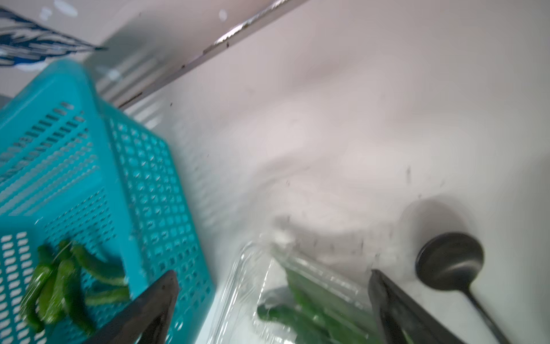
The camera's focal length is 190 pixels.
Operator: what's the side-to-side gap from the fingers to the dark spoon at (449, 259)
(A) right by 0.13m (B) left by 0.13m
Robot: A
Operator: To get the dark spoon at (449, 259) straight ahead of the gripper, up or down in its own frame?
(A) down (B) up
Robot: A
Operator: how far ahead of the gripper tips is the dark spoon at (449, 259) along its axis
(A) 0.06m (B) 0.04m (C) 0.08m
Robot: B
